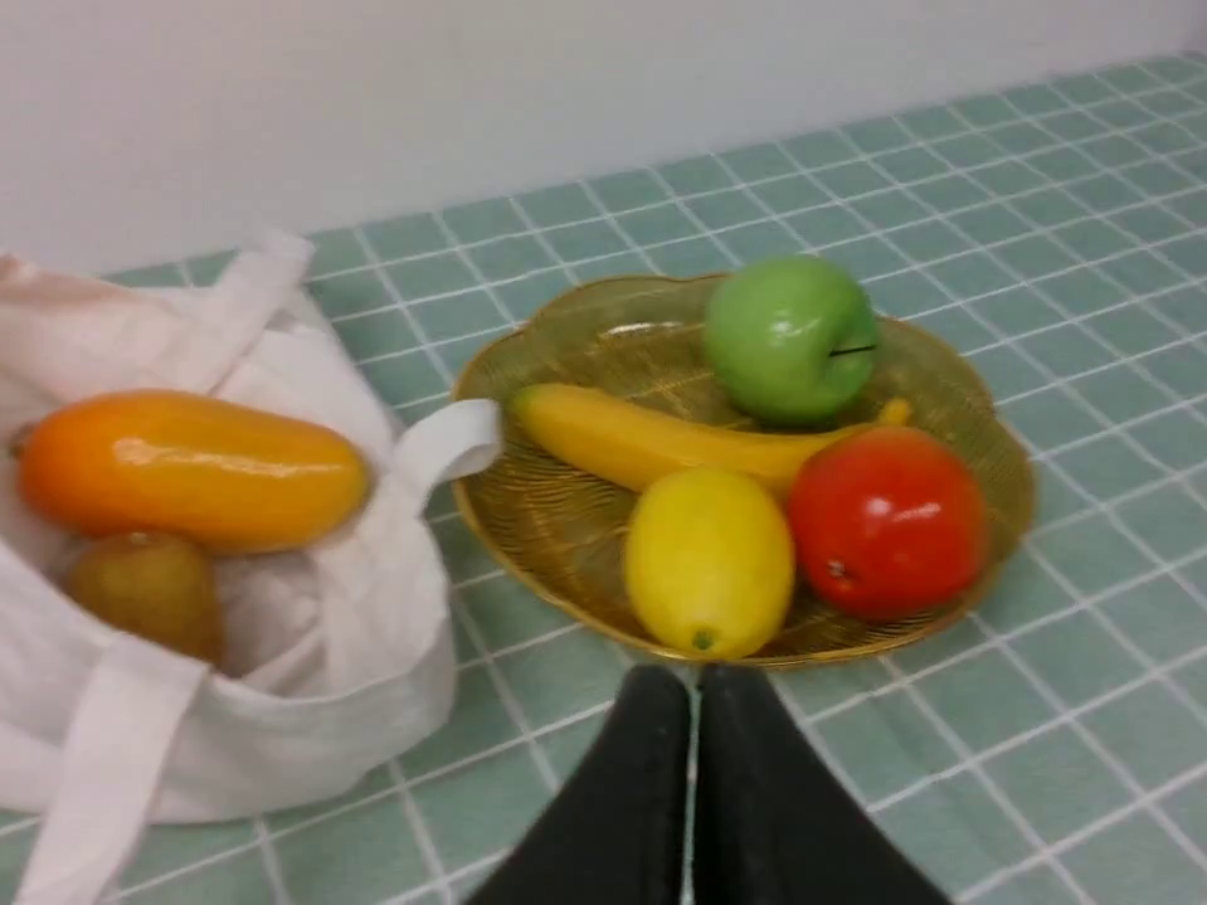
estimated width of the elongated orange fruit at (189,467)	5 centimeters.
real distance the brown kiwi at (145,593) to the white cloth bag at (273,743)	9 centimeters.
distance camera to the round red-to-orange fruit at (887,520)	41 centimeters.
